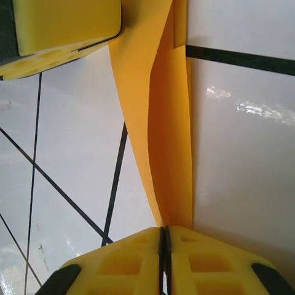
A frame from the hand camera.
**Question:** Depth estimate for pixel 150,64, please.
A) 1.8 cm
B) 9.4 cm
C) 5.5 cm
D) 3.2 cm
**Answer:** B

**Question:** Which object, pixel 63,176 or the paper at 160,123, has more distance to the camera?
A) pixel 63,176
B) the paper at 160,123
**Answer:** A

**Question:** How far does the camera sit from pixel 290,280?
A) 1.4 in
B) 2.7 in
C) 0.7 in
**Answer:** B

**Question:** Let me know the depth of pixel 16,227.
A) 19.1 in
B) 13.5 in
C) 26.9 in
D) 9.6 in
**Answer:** D

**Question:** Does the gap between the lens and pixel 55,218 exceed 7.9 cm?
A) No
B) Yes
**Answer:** B

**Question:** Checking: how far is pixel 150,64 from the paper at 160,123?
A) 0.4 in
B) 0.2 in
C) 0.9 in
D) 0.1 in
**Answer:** C

